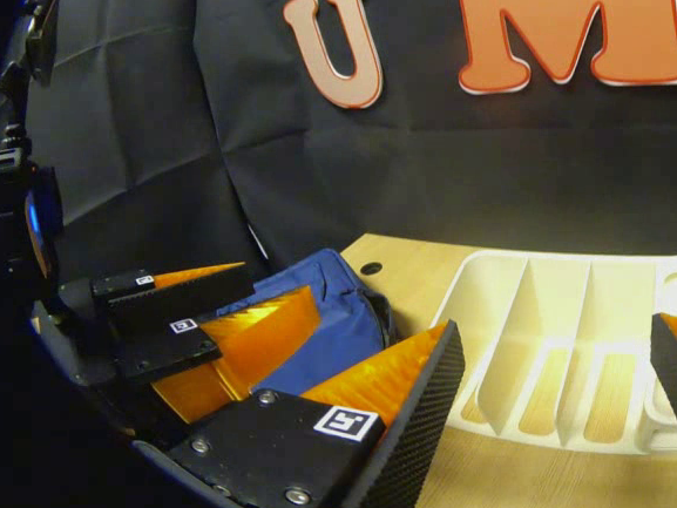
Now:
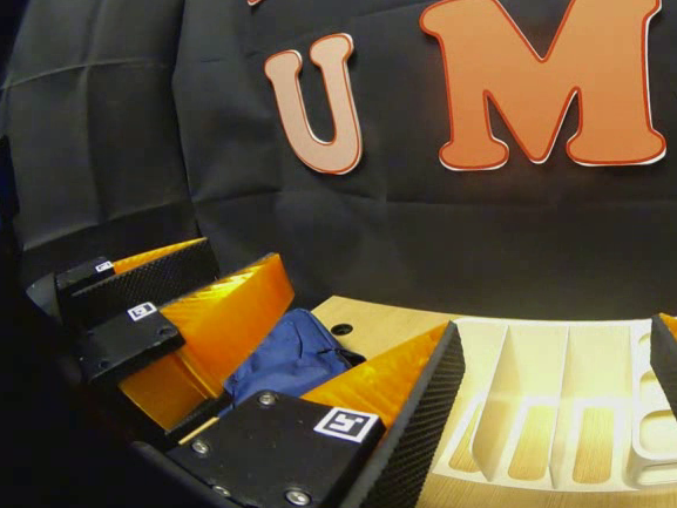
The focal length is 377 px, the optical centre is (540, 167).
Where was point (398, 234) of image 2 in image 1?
[423, 166]
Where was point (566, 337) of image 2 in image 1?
[588, 273]
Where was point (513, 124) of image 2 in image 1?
[533, 43]
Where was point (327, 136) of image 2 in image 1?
[348, 71]
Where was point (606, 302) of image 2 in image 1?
[634, 232]
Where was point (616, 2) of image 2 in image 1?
out of view
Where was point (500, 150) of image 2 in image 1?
[521, 71]
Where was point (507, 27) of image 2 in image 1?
out of view
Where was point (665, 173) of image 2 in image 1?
out of view
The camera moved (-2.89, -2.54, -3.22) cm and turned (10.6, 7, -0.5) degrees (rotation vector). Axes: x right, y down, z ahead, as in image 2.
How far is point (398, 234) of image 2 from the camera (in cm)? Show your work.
Same point in image 1: (423, 166)
Lens distortion: too large to triangulate
Depth: about 66.1 cm
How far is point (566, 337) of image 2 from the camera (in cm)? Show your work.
Same point in image 1: (588, 273)
Lens distortion: too large to triangulate
Depth: about 42.0 cm
